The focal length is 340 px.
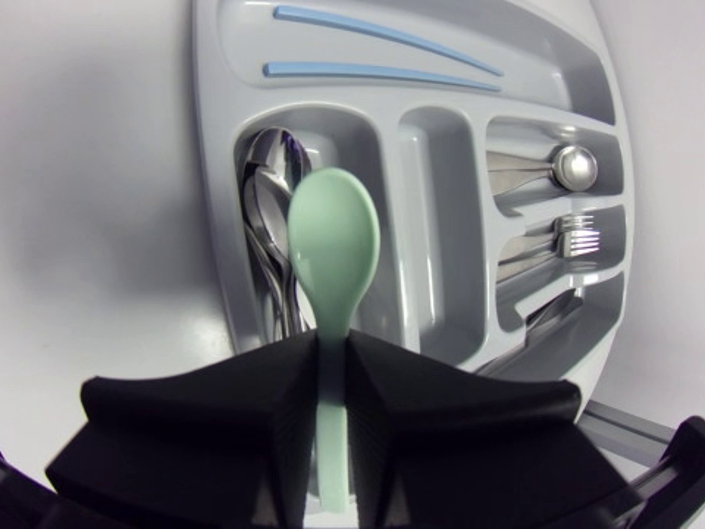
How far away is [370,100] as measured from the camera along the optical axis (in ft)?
0.400

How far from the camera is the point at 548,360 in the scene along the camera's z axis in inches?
9.17

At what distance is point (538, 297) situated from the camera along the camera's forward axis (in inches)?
8.83

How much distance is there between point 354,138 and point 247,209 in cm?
5.3

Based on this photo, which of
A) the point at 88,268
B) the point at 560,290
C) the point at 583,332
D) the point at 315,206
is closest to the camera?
the point at 315,206

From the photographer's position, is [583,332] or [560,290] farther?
[583,332]

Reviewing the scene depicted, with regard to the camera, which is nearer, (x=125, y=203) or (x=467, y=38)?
(x=125, y=203)

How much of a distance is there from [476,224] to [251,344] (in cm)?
11.5

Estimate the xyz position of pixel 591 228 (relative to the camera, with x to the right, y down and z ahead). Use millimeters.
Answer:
(236, -32, 267)

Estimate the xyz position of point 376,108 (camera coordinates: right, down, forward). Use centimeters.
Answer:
(1.0, -6.2, 12.3)

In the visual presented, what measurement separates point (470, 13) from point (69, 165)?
0.806 ft

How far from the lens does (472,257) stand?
161 mm

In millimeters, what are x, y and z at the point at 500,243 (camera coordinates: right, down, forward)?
(75, -10, 158)

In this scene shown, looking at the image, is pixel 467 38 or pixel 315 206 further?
pixel 467 38

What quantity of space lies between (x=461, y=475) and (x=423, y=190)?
0.507ft

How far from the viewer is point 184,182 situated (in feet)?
0.427

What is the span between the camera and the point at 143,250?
12.5cm

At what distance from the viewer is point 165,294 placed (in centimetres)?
13.2

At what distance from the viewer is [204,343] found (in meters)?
0.143

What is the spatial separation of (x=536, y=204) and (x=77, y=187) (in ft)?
0.894

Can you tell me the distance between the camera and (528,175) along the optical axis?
0.230m

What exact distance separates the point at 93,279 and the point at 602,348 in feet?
1.919

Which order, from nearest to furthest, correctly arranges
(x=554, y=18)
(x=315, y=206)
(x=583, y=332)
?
(x=315, y=206) → (x=554, y=18) → (x=583, y=332)
